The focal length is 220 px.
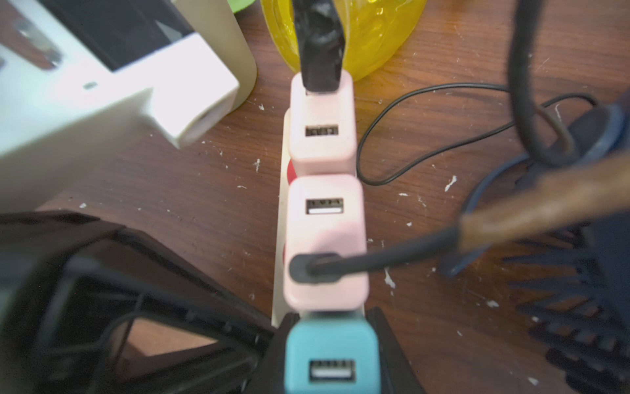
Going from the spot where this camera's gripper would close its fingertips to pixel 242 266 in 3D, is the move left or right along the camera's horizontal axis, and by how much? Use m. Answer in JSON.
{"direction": "left", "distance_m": 0.052}

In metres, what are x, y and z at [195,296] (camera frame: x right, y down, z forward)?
(-0.041, 0.029, 0.069)

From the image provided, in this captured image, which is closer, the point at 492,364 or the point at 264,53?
the point at 492,364

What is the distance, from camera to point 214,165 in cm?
15.8

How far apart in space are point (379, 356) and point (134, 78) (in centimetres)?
11.1

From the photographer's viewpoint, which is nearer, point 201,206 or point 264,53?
point 201,206

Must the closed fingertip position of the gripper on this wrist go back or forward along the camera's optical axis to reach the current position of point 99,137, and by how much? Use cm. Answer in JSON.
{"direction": "back", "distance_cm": 2.5}

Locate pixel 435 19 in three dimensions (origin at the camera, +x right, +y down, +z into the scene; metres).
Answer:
(0.083, -0.128, 0.168)

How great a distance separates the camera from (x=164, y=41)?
0.072 m

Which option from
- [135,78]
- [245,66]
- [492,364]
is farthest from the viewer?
[245,66]

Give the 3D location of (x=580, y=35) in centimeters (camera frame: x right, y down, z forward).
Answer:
(17.4, -10.4, 15.0)

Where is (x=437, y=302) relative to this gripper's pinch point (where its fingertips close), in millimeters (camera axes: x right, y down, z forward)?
(59, 1, 23)

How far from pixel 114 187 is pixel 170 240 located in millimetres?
66

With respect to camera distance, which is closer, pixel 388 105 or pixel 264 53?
pixel 388 105

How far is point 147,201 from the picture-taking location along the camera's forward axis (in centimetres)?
15.7

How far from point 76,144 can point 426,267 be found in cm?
15.2

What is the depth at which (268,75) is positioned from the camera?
17.4 cm

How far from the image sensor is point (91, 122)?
2.52 inches

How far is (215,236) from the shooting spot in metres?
0.143

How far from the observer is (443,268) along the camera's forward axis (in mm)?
117

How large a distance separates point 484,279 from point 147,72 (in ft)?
0.554

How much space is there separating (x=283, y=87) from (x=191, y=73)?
0.339ft

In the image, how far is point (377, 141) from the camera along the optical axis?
0.482 feet

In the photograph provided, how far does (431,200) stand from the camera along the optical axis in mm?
132

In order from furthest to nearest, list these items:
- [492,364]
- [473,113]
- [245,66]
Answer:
[245,66] → [473,113] → [492,364]

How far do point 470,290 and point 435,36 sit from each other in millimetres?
165

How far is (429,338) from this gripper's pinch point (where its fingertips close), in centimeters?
5.9
